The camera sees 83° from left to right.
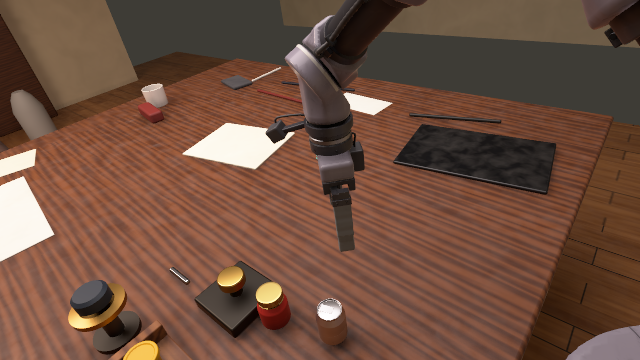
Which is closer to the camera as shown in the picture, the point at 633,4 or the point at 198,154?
the point at 633,4

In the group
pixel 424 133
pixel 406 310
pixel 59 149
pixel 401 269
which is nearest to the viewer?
pixel 406 310

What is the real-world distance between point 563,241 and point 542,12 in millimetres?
4490

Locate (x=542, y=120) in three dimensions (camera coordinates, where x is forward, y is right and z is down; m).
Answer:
(1.243, 0.764, -0.204)

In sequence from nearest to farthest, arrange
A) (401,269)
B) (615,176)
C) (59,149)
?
(401,269) → (59,149) → (615,176)

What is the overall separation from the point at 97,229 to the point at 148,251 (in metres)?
0.224

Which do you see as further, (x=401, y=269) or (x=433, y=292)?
(x=401, y=269)

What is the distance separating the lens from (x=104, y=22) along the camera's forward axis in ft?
14.906

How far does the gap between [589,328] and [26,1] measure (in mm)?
5542

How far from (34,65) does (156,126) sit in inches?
147.56

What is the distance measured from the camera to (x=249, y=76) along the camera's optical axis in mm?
2017

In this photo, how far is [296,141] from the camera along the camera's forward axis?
133.0 centimetres

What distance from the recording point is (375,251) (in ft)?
2.770

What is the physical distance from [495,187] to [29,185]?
5.087 ft

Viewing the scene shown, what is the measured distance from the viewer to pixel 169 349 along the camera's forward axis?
2.264 feet

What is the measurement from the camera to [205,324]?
2.419 feet

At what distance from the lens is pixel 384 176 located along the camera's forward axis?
1085 mm

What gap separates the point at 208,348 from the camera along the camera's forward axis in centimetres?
69.3

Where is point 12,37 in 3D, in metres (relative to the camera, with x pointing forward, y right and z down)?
(3.738, -3.174, -1.471)

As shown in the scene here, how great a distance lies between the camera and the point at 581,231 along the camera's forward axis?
1872 mm

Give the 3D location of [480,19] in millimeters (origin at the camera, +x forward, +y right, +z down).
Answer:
(4668, 2069, -2069)

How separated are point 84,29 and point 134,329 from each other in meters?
4.920

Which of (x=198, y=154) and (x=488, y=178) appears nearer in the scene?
(x=488, y=178)
